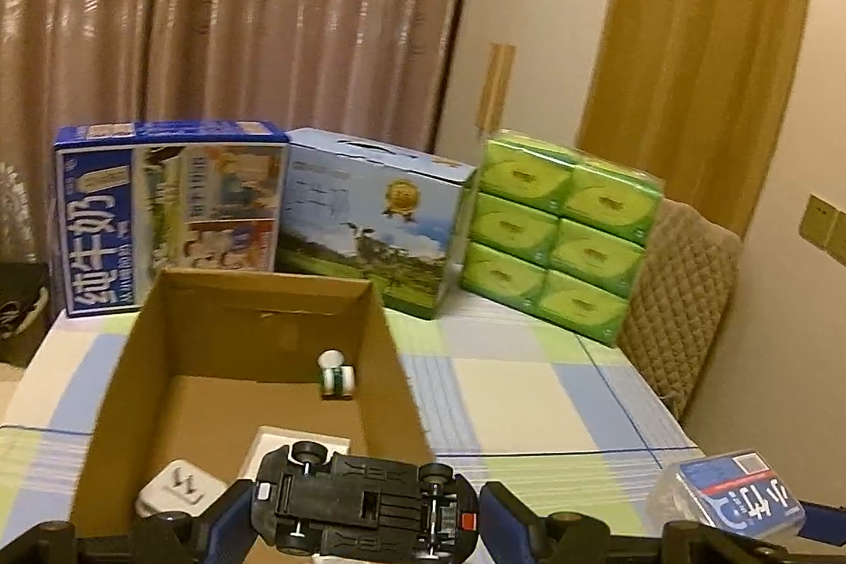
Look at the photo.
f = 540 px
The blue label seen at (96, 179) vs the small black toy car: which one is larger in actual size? the blue label
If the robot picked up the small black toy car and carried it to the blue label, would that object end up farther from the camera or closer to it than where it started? farther
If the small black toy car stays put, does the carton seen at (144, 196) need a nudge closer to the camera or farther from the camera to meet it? closer
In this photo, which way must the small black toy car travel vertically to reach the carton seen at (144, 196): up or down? up
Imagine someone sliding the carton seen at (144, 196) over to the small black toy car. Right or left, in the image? right
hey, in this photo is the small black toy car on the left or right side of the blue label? right
